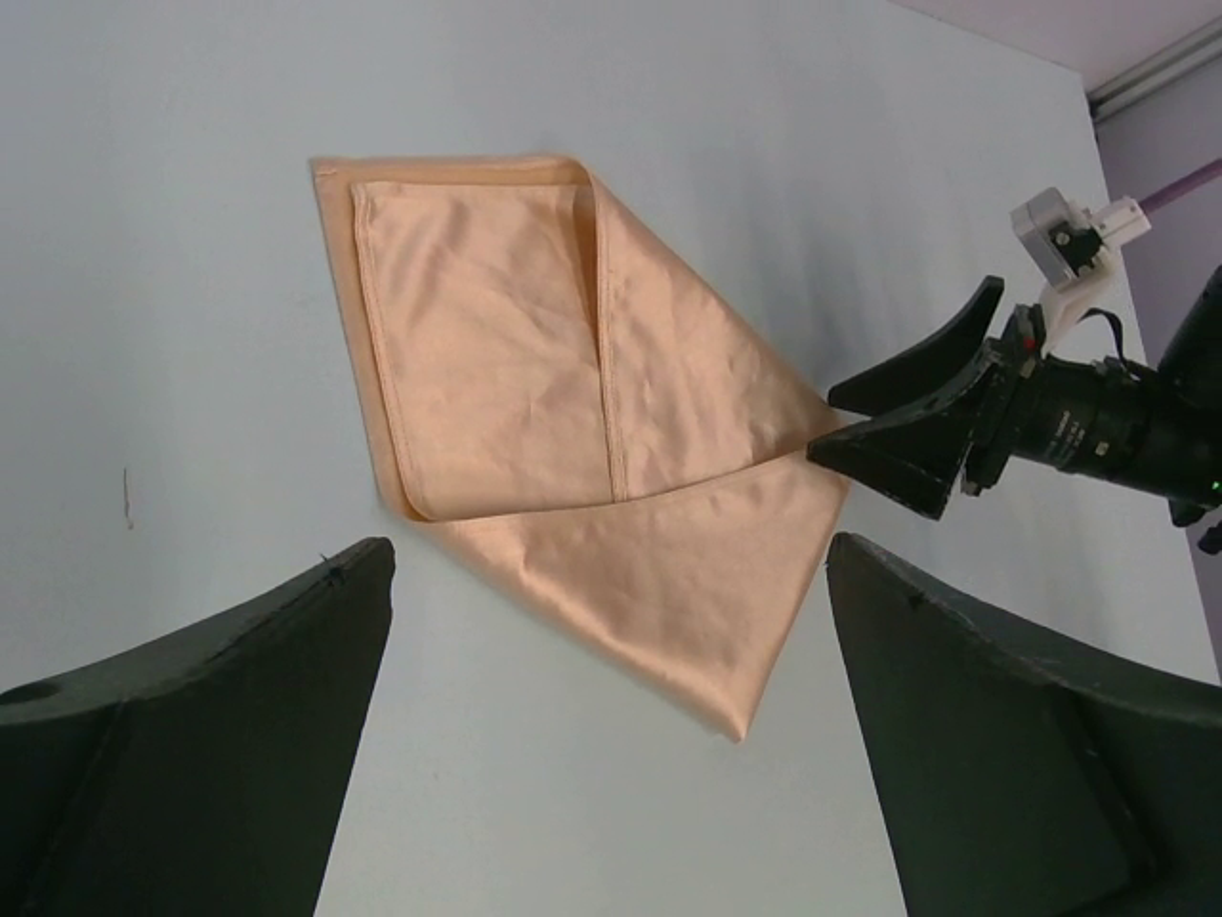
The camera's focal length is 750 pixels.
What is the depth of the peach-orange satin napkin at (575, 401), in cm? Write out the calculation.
Actual size ≈ 33.9 cm
Edge pixels: (321, 215), (812, 575)
Size in pixels = √((812 − 321)² + (575 − 215)²) = 609 px
Distance = focal length × actual size / size in pixels = 750 × 33.9 / 609 = 41.7 cm
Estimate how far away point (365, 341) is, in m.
0.366
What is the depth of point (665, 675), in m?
0.409
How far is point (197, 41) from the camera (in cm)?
35.1
